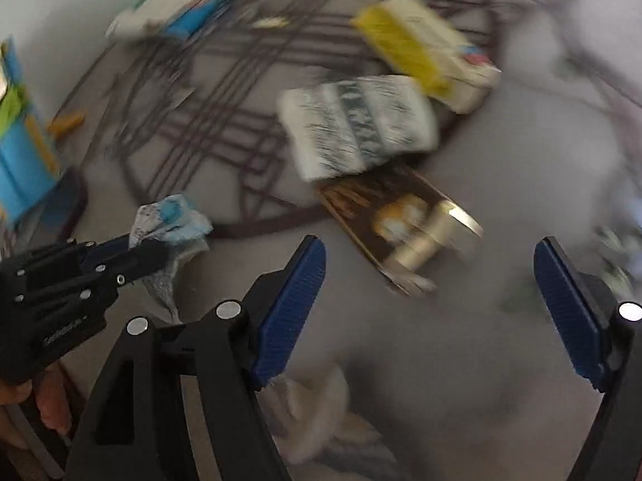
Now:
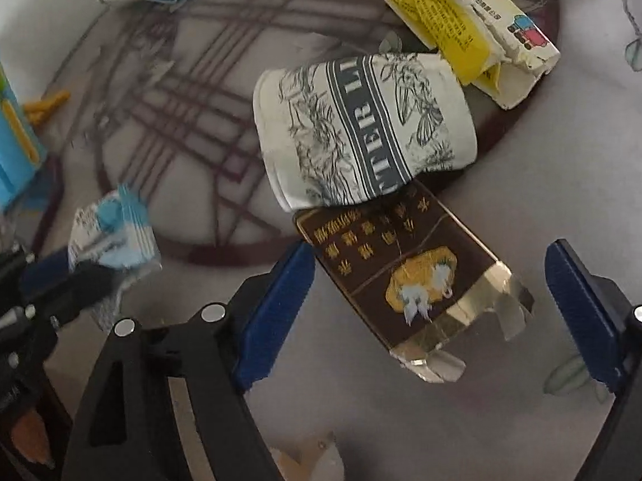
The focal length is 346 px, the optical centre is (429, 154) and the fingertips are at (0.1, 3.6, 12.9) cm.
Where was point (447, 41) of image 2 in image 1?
[414, 67]
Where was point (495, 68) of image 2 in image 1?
[448, 84]
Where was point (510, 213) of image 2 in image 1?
[465, 182]
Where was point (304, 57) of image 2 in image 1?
[309, 83]
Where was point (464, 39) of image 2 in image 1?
[426, 65]
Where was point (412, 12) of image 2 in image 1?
[387, 48]
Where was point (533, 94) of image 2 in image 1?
[480, 102]
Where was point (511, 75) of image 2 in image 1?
[461, 89]
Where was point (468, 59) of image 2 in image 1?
[429, 79]
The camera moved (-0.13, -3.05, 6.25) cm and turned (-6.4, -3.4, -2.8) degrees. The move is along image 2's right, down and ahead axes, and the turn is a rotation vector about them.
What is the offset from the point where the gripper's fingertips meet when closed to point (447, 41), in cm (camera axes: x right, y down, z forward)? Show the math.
Same point in image 1: (414, 67)
Lens distortion: too large to triangulate
Depth ≈ 15.3 cm
Right of the camera ≈ 0.8 cm
Down from the camera ≈ -5.2 cm
From the fingertips = (right, down, depth) - fingertips = (0.8, -5.2, 15.3) - (0.1, 3.6, 12.9) = (0.7, -8.8, 2.4) cm
Is that point where the fingertips would close? no
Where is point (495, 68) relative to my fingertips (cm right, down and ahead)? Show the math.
Same point in image 1: (448, 84)
Lens distortion: small
With the camera's turn undone = (448, 84) rotated by (6.4, 3.4, 2.8) degrees = (474, 44)
Disparity in y = 44 - 68 = -24 px
Pixels from centre = 44 - 154 = -110 px
Depth = (focal length * move down - pixels from centre * move ahead) / disparity = (346 * (-3.05) - (-110) * 6.25) / (-24) = (-1055.3 - (-687.5)) / (-24) = -367.8 / (-24) = 15.3 cm
Right of the camera ≈ 3.1 cm
Down from the camera ≈ -3.9 cm
From the fingertips = (right, down, depth) - fingertips = (3.1, -3.9, 15.3) - (0.1, 3.6, 12.9) = (3.0, -7.5, 2.4) cm
Is that point where the fingertips would close? no
